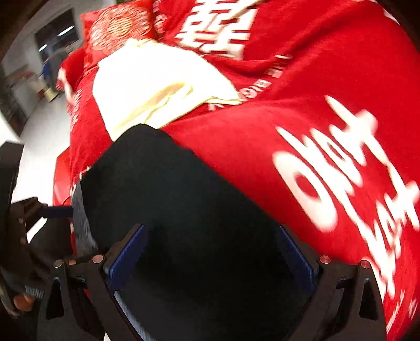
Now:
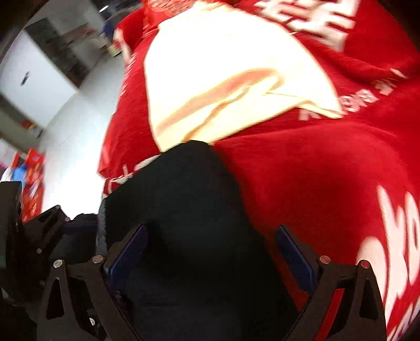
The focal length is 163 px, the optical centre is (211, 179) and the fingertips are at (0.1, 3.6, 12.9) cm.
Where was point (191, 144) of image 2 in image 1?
[139, 125]
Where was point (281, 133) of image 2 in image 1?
[195, 118]
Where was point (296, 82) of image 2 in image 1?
[203, 87]
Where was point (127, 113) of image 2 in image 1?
[85, 131]
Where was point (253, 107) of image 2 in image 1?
[175, 107]
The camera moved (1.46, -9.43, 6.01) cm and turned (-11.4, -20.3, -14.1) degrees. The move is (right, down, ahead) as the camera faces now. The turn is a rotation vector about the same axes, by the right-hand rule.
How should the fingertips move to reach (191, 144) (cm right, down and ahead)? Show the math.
Match in image 1: (139, 125)
Lens distortion: too large to triangulate
Depth by eye ≈ 12.9 cm
Right of the camera = (x - centre x) * depth / focal length = (191 - 211) * 12.9 / 163 = -1.6 cm
Down from the camera = (y - centre y) * depth / focal length = (144 - 179) * 12.9 / 163 = -2.8 cm
Offset = (right, down, depth) - fingertips = (-1.6, -2.8, 12.9) - (0.1, 3.6, 12.9) = (-1.7, -6.4, 0.0) cm
Between the fingers? no
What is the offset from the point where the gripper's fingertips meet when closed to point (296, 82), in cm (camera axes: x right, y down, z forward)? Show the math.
Match in image 1: (203, 87)
Lens distortion: too large to triangulate
Depth by eye ≈ 17.6 cm
Right of the camera ≈ 12.0 cm
Down from the camera ≈ -13.7 cm
Offset = (right, down, depth) - fingertips = (12.0, -13.7, 17.6) - (0.1, 3.6, 12.9) = (11.9, -17.3, 4.7) cm
Between the fingers? no
